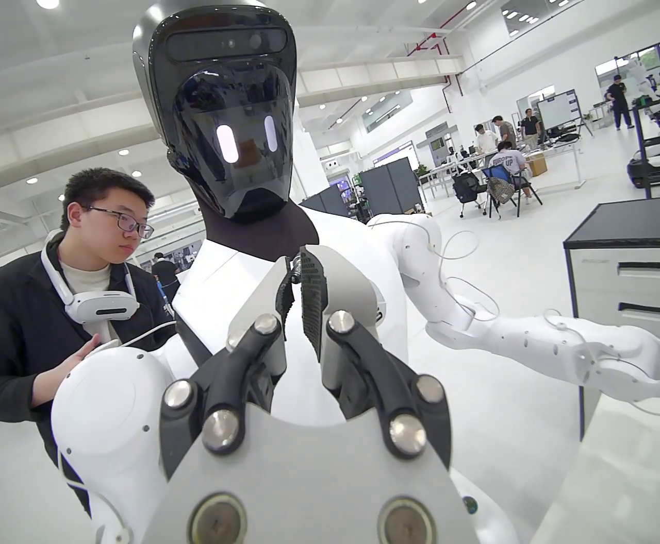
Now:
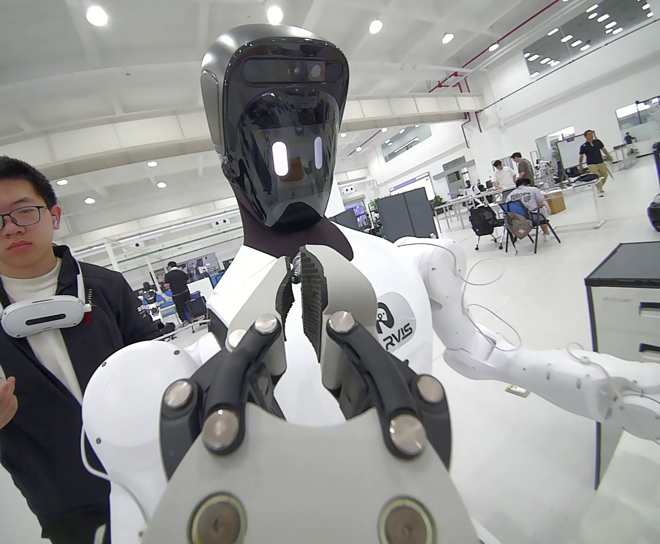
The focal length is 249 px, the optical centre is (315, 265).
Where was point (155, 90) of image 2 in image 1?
[116, 72]
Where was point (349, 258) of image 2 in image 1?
[316, 245]
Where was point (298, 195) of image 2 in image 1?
[256, 181]
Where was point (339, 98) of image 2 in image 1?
[289, 70]
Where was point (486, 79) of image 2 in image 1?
[465, 40]
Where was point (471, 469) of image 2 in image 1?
[462, 428]
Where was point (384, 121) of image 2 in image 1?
[363, 89]
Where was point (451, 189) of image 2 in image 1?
[435, 157]
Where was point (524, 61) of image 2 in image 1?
[503, 19]
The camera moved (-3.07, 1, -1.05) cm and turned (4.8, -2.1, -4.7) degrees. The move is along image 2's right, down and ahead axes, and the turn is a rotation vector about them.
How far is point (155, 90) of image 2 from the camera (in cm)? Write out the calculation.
Match in image 1: (116, 72)
Lens distortion: too large to triangulate
Estimated depth ≈ 391.1 cm
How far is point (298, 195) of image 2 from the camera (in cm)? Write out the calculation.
Match in image 1: (256, 181)
Lens distortion: small
Corrected for the turn = (256, 181) rotated by (-4.8, 2.1, 4.7) degrees = (273, 200)
Shift in x = 273 - 298 = -25 px
Pixels from centre = 273 - 315 = -42 px
Depth = (focal length × move right - pixels from centre × move ahead) / shift = (249 × (-3.07) - (-42) × (-1.05)) / (-25) = (-764.43 - 44.1) / (-25) = -808.53 / (-25) = 32.3 cm
